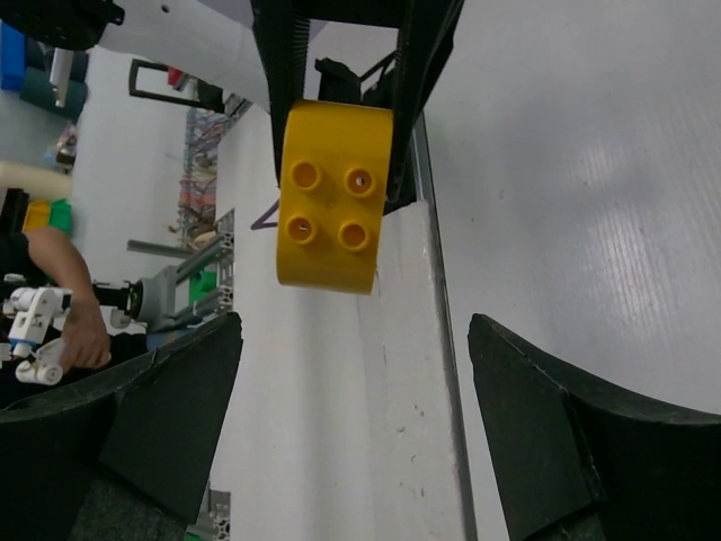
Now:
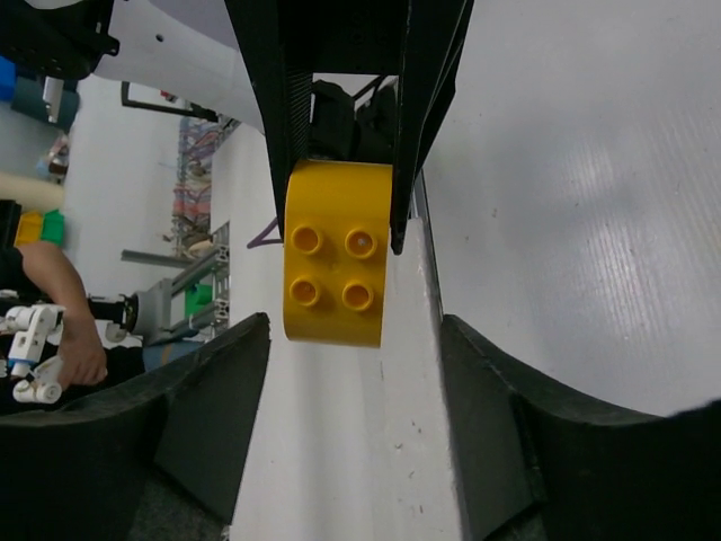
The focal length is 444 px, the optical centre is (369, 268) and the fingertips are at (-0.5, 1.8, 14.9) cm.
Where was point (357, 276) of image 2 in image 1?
[355, 216]
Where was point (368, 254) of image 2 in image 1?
[367, 193]
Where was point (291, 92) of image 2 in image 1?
[294, 25]
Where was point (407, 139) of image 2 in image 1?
[410, 80]
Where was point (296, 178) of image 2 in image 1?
[296, 115]
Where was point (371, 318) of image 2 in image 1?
[366, 259]
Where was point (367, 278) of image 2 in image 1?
[365, 218]
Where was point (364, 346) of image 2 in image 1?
[358, 292]
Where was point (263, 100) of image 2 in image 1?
[265, 30]
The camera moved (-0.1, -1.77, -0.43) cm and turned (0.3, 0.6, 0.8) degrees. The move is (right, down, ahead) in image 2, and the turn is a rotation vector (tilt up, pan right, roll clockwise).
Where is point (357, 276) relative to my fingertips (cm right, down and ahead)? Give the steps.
In image 1: (355, 216)
Lens distortion: small
Without the rotation = (355, 216) rotated by (-0.3, -0.6, -0.8) degrees = (350, 219)
Parallax in y = 219 − 276 = -57 px
Pixels from centre = 219 − 268 = -49 px
Depth = (focal length × move down − pixels from centre × move ahead) ÷ parallax = (444 × (-1.77) − (-49) × (-0.43)) ÷ (-57) = (-785.88 − 21.07) ÷ (-57) = -806.95 ÷ (-57) = 14.2 cm
Right of the camera = (x − centre x) × depth ÷ focal length = (357 − 369) × 14.2 ÷ 444 = -0.4 cm
Down from the camera = (y − centre y) × depth ÷ focal length = (276 − 268) × 14.2 ÷ 444 = 0.3 cm
From the fingertips = (right, down, depth) − fingertips = (-0.4, 0.3, 14.2) − (-0.5, 1.8, 14.9) = (0.1, -1.5, -0.7) cm
Between the fingers? maybe
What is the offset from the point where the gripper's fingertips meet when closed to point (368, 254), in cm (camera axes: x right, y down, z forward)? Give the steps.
In image 1: (367, 193)
Lens distortion: small
Without the rotation = (367, 193) rotated by (-0.3, -0.6, -0.8) degrees = (361, 195)
Parallax in y = 195 − 254 = -59 px
Pixels from centre = 195 − 268 = -73 px
Depth = (focal length × move down − pixels from centre × move ahead) ÷ parallax = (444 × (-1.77) − (-73) × (-0.43)) ÷ (-59) = (-785.88 − 31.39) ÷ (-59) = -817.27 ÷ (-59) = 13.9 cm
Right of the camera = (x − centre x) × depth ÷ focal length = (368 − 369) × 13.9 ÷ 444 = 0.0 cm
Down from the camera = (y − centre y) × depth ÷ focal length = (254 − 268) × 13.9 ÷ 444 = -0.4 cm
From the fingertips = (right, down, depth) − fingertips = (0.0, -0.4, 13.9) − (-0.5, 1.8, 14.9) = (0.5, -2.2, -1.0) cm
Between the fingers? no
